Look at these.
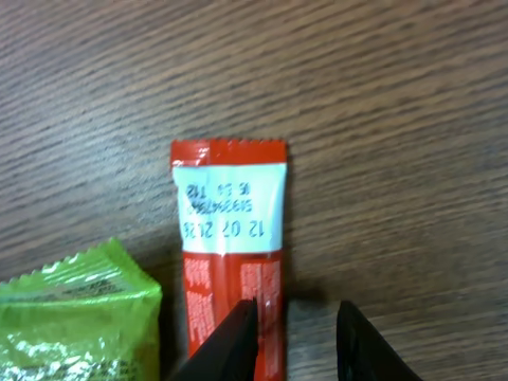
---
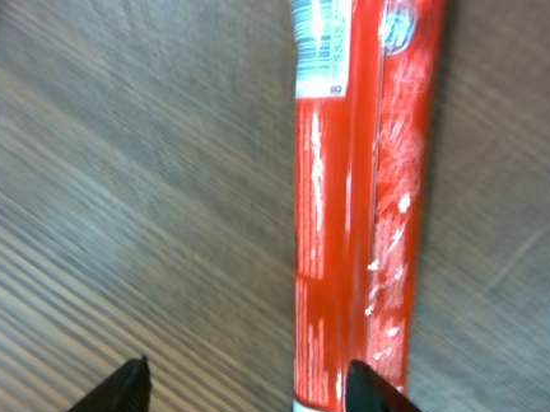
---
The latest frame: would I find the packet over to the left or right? Right.
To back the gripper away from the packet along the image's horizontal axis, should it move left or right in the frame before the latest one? Right.
